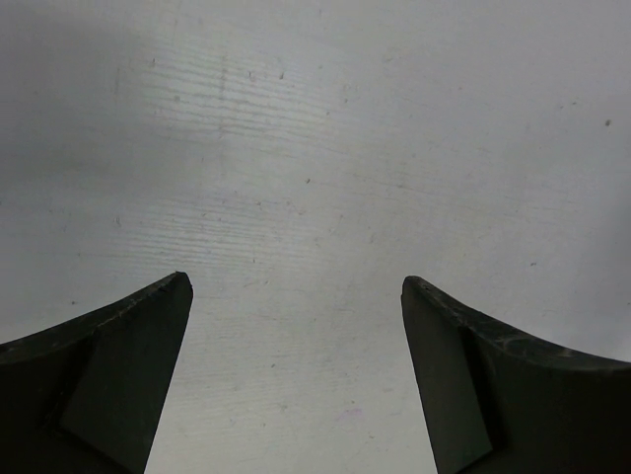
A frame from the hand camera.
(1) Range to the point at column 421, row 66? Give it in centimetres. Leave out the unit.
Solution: 24.8
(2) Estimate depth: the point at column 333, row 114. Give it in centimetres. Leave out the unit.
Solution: 23.5
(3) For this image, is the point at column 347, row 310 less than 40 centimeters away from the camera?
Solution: Yes
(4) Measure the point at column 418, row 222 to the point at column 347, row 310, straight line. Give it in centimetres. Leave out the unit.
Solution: 8.5
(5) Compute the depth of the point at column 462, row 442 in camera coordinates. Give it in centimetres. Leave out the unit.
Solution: 9.0
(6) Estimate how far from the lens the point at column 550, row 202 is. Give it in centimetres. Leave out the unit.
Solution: 35.0
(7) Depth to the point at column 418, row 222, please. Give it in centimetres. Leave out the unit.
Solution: 29.3
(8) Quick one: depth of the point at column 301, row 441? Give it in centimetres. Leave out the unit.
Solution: 32.6
